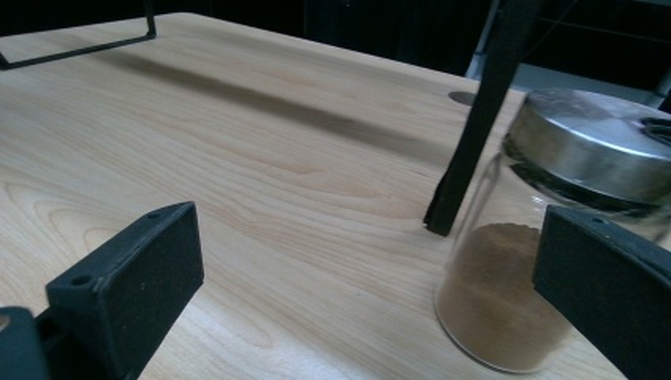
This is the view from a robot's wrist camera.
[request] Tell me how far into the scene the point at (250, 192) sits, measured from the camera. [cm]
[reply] 22.9 centimetres
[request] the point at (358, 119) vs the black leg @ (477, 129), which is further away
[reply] The point at (358, 119)
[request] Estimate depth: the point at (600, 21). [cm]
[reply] 143.3 centimetres
